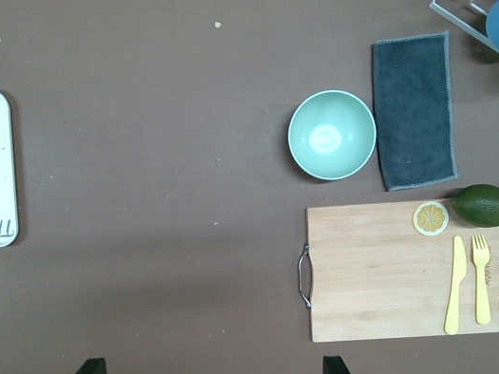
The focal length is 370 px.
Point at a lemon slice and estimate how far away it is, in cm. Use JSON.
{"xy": [431, 215], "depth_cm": 60.9}
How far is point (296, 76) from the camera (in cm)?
59.5
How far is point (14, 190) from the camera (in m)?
0.619
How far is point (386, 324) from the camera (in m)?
0.639
